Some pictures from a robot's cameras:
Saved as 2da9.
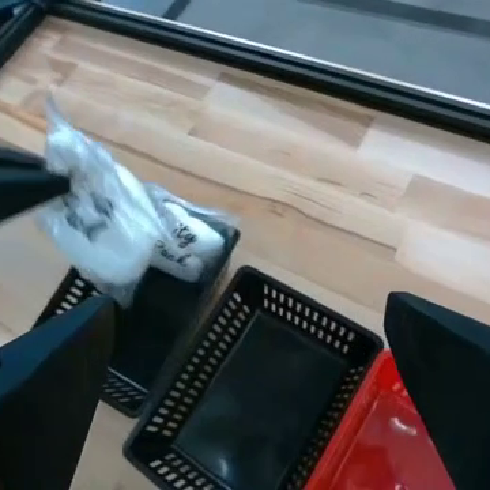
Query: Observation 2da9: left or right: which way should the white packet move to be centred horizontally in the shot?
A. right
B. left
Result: A
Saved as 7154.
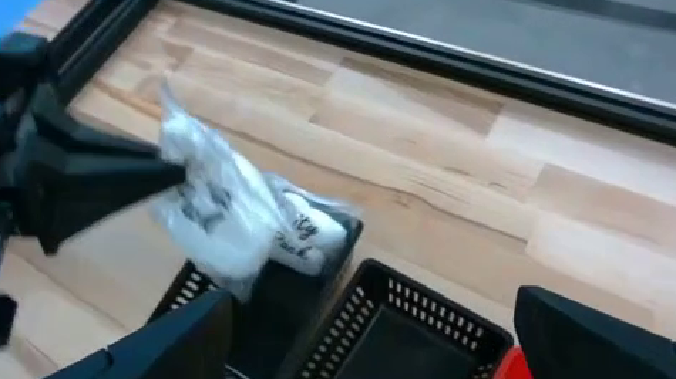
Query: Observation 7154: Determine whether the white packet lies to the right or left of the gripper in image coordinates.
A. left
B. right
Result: A
